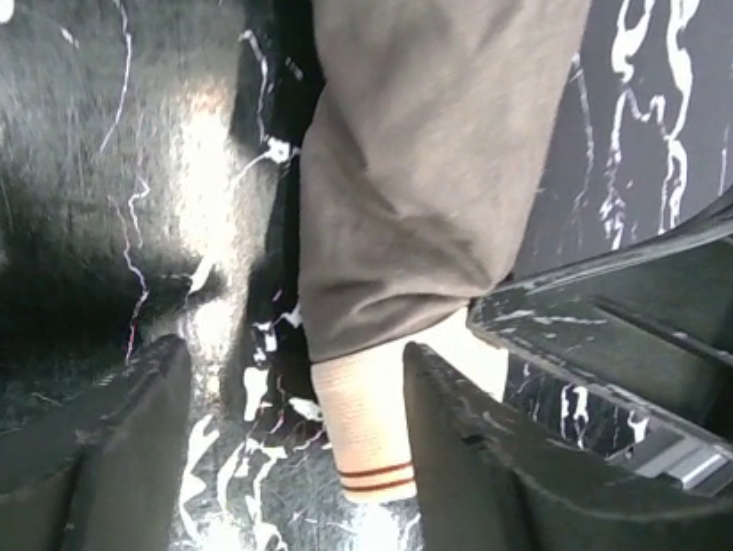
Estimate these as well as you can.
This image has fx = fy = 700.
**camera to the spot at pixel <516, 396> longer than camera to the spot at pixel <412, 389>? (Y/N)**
Y.

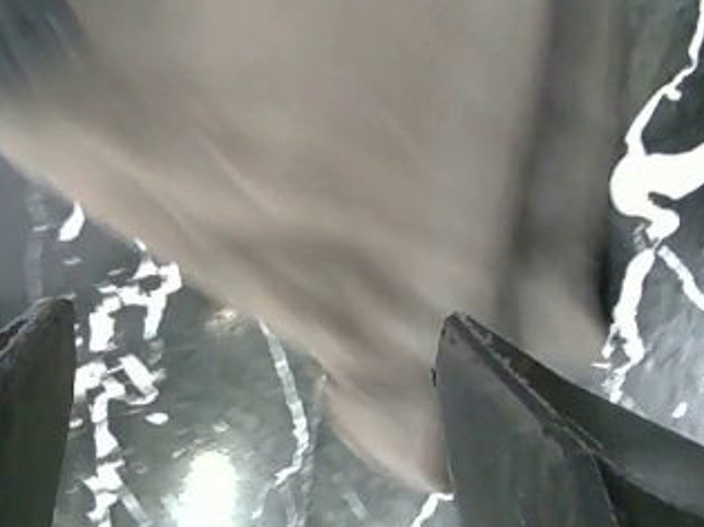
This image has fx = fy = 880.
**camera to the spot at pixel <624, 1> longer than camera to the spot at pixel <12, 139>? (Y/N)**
N.

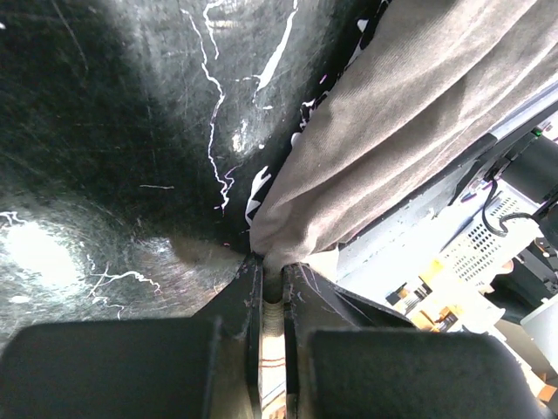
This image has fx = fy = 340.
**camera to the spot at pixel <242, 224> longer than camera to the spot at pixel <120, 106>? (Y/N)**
Y.

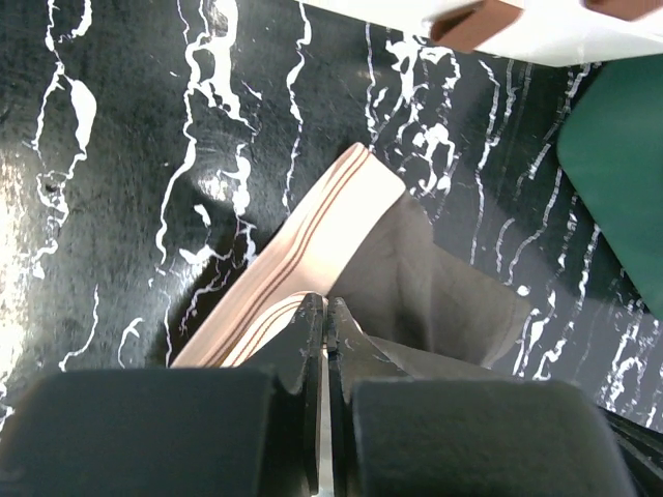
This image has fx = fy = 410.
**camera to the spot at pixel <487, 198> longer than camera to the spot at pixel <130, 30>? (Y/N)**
Y.

